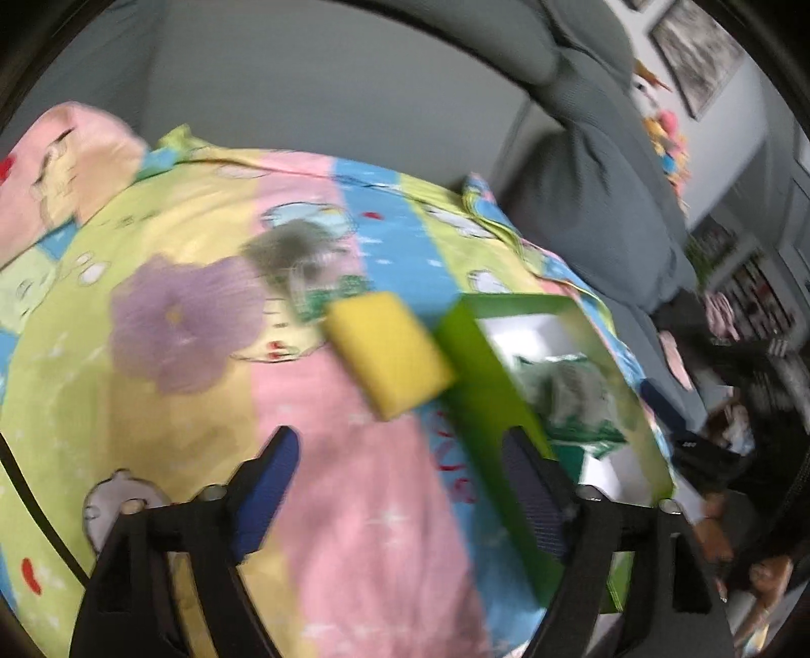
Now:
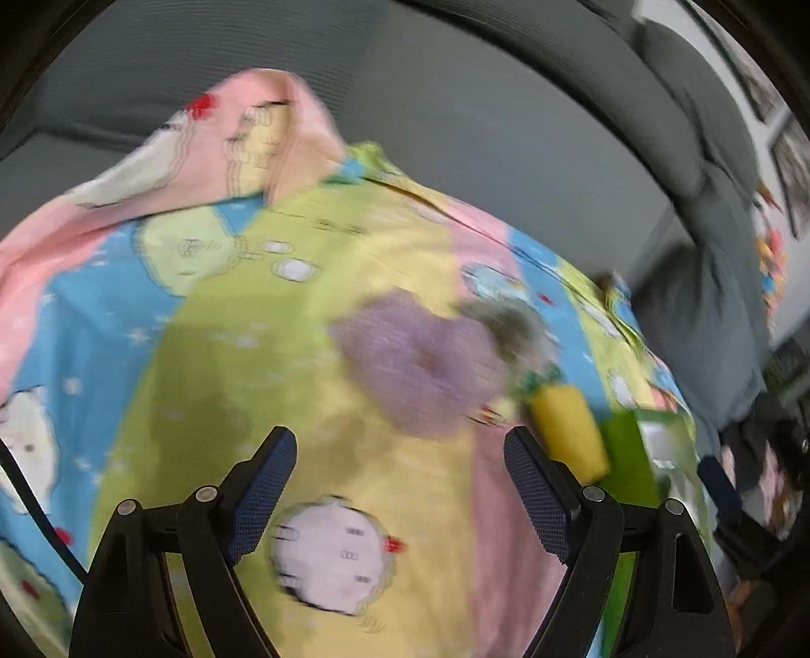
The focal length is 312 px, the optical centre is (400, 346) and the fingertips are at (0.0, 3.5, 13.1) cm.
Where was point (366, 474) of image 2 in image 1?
[142, 442]
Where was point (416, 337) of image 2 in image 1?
[162, 295]
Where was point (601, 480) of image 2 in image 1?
[446, 393]
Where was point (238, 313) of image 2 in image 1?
[49, 331]
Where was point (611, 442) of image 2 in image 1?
[454, 347]
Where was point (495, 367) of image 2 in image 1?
[256, 296]
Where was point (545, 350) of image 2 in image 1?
[336, 263]
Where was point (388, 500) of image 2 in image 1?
[164, 463]
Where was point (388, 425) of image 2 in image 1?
[156, 389]
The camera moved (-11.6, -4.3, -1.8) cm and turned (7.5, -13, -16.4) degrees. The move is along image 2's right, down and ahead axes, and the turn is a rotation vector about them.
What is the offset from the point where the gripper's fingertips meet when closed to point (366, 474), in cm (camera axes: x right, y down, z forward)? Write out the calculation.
Match in image 1: (142, 442)
Lens distortion: too large to triangulate
Depth by eye ≈ 17.9 cm
Right of the camera ≈ -2.1 cm
Down from the camera ≈ 7.8 cm
From the fingertips = (right, down, depth) - fingertips = (-2.1, 7.8, 17.9) - (0.0, 3.5, 13.1) = (-2.1, 4.3, 4.8) cm
If I closed now, would that point be between the fingertips? no
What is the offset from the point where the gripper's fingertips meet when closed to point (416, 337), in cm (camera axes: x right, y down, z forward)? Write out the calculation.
Match in image 1: (162, 295)
Lens distortion: too large to triangulate
Depth by eye ≈ 21.6 cm
Right of the camera = (x - centre x) × depth / focal length = (416 - 400) × 21.6 / 312 = 1.1 cm
Down from the camera = (y - centre y) × depth / focal length = (337 - 346) × 21.6 / 312 = -0.6 cm
From the fingertips = (right, down, depth) - fingertips = (1.1, -0.6, 21.6) - (0.0, 3.5, 13.1) = (1.1, -4.1, 8.5) cm
If I closed now, would that point be between the fingertips? no
